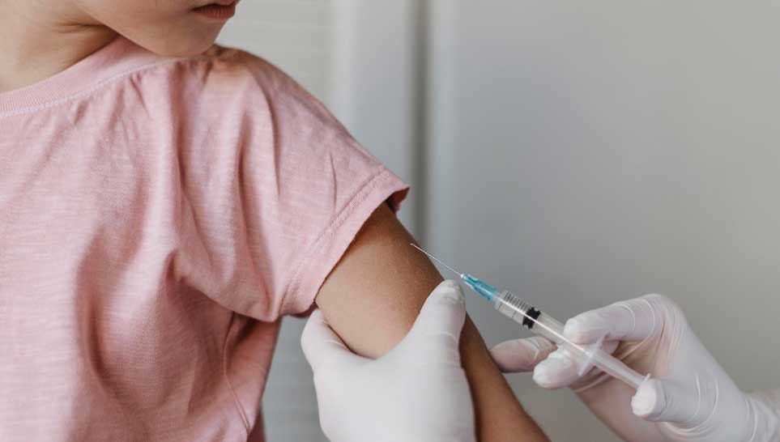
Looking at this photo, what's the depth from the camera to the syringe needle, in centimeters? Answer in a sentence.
The syringe needle appears at a camera distance of 61.2 cm.
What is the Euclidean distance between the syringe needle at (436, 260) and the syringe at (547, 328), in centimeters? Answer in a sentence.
The distance of the syringe needle at (436, 260) from the syringe at (547, 328) is about 7.2 cm.
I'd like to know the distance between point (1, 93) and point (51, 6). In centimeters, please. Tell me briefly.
As the crow flies, point (1, 93) to point (51, 6) is 5.5 cm.
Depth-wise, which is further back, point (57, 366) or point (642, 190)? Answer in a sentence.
Between point (57, 366) and point (642, 190), the more distant from the lens is point (642, 190).
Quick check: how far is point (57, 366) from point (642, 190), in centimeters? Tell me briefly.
Between point (57, 366) and point (642, 190), the distance is 39.9 cm.
